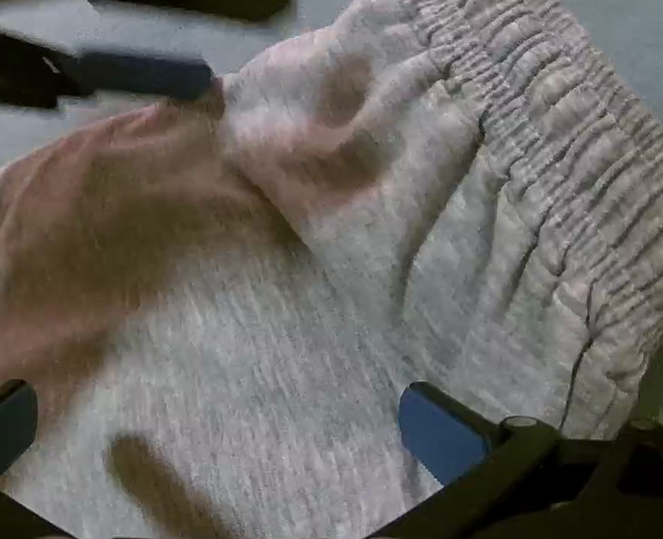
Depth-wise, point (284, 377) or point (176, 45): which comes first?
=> point (284, 377)
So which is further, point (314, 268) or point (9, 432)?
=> point (314, 268)
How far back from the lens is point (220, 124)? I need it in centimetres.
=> 19.8
